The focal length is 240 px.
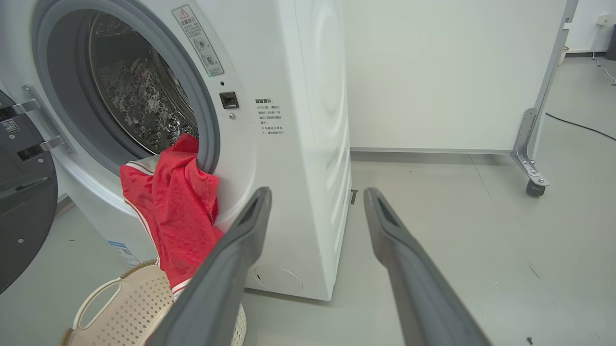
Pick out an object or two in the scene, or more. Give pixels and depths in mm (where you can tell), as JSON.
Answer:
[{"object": "white partition", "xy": [433, 72], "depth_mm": 755}, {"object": "washing machine door", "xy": [21, 216]}]

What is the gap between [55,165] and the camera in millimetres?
481

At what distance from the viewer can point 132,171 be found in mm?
452

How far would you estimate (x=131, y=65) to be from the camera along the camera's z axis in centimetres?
49.6

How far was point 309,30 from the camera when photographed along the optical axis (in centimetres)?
29.7

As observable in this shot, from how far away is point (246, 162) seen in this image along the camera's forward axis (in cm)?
35.8

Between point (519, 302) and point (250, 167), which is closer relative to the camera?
point (250, 167)

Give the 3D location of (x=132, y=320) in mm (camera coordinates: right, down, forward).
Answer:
(-384, 301, 520)

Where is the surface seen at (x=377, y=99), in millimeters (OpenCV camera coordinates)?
(279, -331, 853)

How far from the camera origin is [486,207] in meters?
0.71

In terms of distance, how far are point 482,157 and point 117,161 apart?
48.16 inches

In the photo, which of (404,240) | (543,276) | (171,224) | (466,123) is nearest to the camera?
(404,240)

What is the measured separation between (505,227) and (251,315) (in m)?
0.73

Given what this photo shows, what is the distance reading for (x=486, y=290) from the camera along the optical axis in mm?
512

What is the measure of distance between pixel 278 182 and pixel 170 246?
9.75 inches

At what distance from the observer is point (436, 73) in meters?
0.75

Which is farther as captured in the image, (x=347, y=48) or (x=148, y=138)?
(x=347, y=48)

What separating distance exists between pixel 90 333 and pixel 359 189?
2.725 feet
